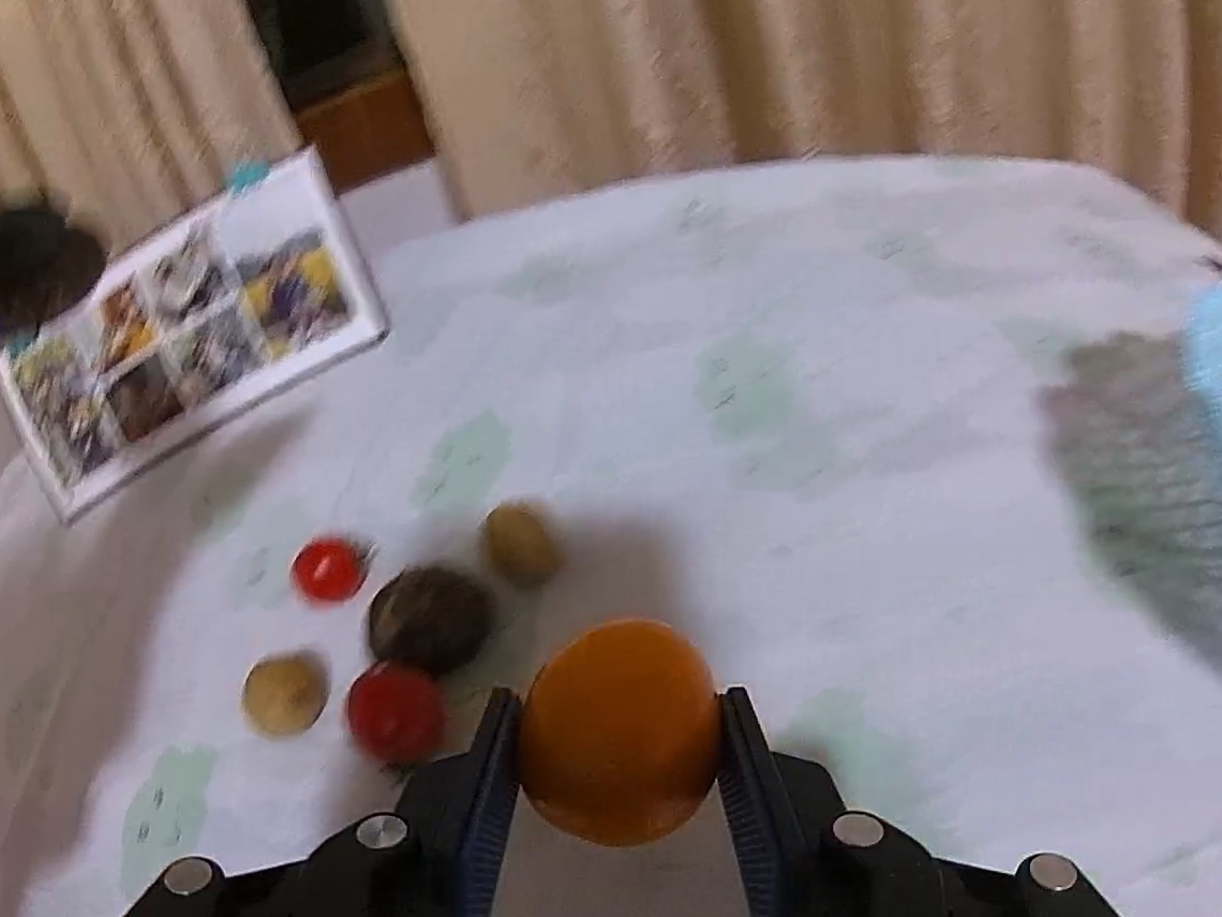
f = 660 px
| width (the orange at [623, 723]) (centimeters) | 3.3 |
